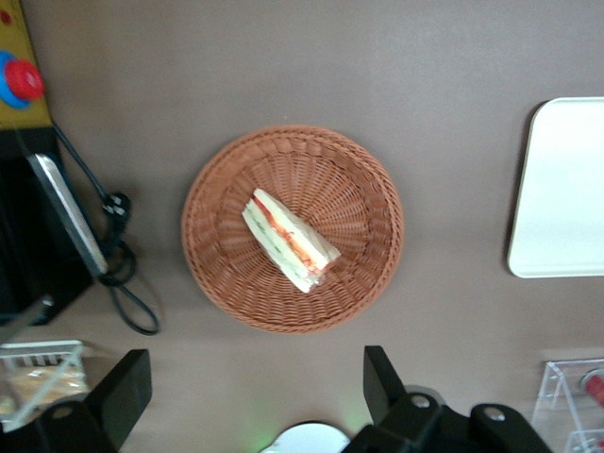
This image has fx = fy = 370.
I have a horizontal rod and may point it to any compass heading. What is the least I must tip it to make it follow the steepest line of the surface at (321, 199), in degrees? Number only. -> 4
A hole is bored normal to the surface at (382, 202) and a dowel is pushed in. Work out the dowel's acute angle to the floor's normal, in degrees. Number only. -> 63
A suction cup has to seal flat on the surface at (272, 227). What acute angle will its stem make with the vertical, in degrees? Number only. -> 44
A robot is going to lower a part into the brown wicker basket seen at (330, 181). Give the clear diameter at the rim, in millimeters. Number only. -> 275
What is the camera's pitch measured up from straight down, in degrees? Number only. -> 18
